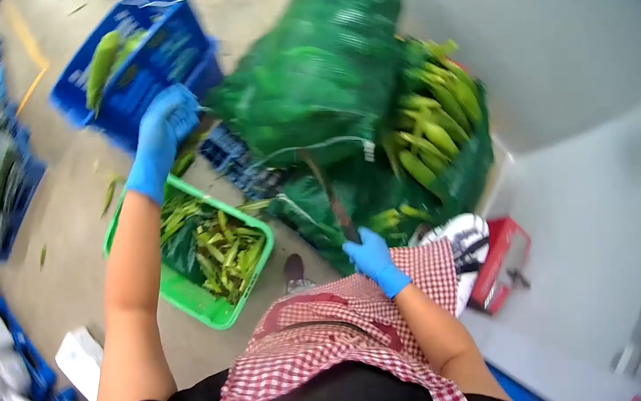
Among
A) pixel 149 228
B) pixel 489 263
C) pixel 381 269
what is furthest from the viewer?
pixel 489 263

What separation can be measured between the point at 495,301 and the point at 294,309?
846mm

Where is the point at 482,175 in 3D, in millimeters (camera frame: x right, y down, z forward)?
(682, -101, 995)

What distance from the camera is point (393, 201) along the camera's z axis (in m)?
0.970

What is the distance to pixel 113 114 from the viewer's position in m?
0.734

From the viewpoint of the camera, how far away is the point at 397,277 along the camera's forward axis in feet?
1.426

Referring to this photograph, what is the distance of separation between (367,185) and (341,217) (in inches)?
18.64

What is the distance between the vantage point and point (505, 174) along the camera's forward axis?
4.672 ft

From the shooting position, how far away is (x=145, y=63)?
765 millimetres

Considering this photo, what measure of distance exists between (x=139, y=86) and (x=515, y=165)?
2283 mm

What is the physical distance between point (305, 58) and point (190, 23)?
0.637 meters

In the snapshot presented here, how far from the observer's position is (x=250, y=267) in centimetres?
115.4

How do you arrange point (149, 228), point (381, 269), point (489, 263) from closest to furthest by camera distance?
point (149, 228) → point (381, 269) → point (489, 263)

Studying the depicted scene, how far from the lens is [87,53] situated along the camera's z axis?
2.485 ft

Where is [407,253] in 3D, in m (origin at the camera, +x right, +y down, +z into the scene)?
(0.193, 0.116, 0.575)

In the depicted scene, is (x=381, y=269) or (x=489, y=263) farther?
(x=489, y=263)

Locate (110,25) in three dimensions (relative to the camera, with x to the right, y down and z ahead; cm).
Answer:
(-93.7, -83.5, 78.3)

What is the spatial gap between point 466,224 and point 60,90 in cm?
156.5

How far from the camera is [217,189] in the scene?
1.362 metres

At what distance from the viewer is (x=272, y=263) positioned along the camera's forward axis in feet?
4.352

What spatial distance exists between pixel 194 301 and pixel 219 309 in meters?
0.120

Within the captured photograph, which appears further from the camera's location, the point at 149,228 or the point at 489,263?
the point at 489,263
